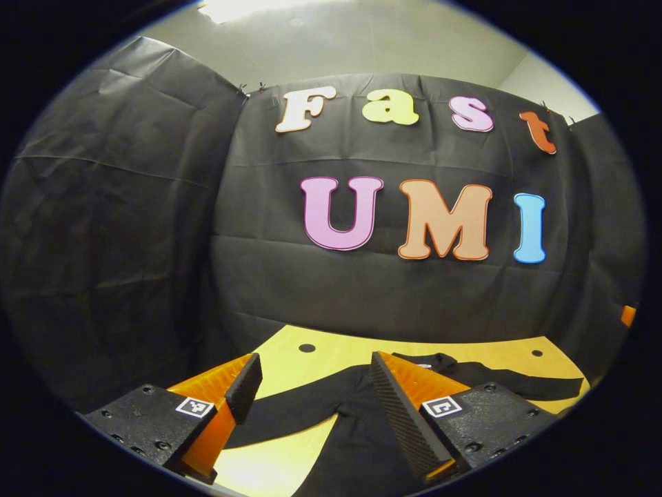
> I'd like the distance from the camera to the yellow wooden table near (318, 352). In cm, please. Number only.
55.9
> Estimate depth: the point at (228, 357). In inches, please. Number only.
33.8
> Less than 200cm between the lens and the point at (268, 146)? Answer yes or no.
Yes
